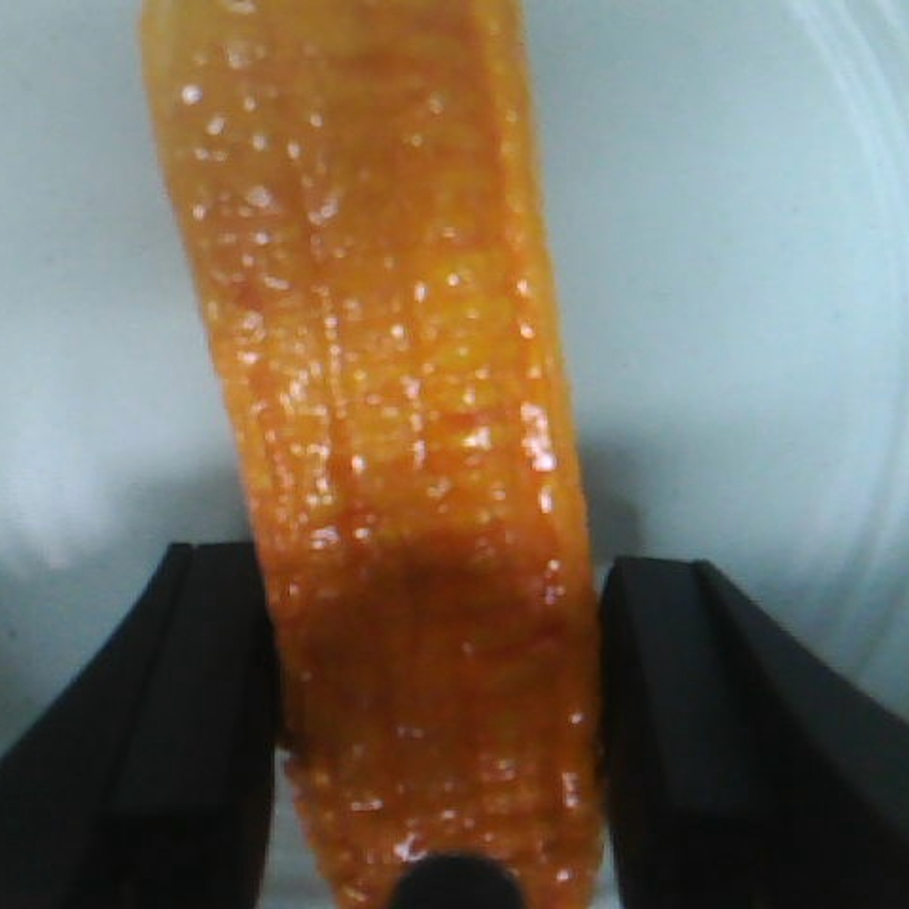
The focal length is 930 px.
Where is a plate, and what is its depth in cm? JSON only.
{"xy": [786, 285], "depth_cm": 14.0}
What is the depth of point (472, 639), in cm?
9.9
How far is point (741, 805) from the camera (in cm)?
8.0
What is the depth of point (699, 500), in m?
0.139
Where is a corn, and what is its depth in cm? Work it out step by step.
Position in the image: (372, 341)
Opposite edges: (243, 470), (572, 427)
Apparent span = sqrt((572 - 243)**2 + (470 - 427)**2) = 332 px
True span ~ 3.5 cm
Distance = focal length * true span / apparent span = 930 * 3.5 / 332 = 9.8 cm
